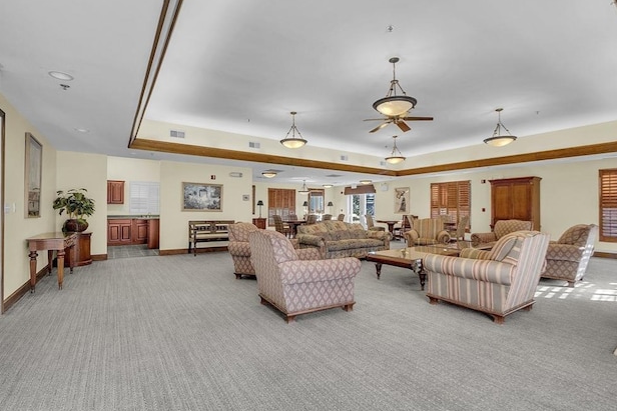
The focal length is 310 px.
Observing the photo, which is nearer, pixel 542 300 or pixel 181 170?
pixel 542 300

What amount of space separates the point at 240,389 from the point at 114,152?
6.93 meters

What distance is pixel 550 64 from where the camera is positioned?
4122 mm

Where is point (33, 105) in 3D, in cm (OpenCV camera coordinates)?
(-357, -130, 406)

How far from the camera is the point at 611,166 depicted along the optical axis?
7.84 meters

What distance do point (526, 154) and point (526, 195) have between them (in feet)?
4.32

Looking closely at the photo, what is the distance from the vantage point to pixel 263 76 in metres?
4.49

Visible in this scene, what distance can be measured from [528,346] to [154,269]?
6.35 m

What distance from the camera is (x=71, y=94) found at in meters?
3.65

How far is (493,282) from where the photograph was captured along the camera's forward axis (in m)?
3.35

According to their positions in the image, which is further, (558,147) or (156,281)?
(558,147)

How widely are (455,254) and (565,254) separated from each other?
1.78 metres

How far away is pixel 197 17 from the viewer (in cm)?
312

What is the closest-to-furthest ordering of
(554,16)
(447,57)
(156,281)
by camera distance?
(554,16)
(447,57)
(156,281)

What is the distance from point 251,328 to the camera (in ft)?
10.8

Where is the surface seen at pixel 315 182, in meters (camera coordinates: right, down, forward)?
(0.33, -1.16, 15.48)

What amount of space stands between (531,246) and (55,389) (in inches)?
174

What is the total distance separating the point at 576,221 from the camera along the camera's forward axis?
27.4ft

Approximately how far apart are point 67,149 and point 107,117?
11.0 feet

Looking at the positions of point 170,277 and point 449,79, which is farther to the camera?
point 170,277

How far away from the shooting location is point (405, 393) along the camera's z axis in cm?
211

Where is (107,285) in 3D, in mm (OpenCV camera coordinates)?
(-3287, 1311, 5111)

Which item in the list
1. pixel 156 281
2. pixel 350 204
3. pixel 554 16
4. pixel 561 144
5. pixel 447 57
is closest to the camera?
pixel 554 16
